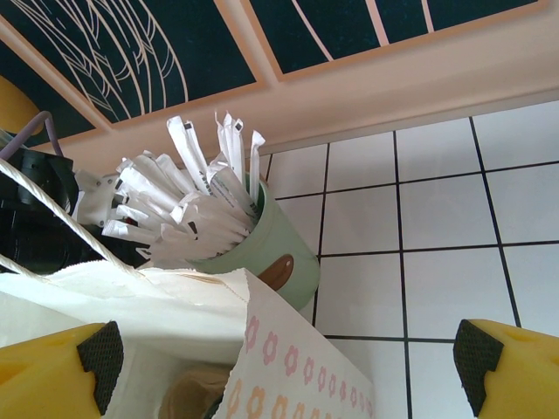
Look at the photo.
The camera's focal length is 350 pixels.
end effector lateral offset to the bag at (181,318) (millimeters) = left 71
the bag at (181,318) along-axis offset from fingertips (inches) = 5
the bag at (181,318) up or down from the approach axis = down
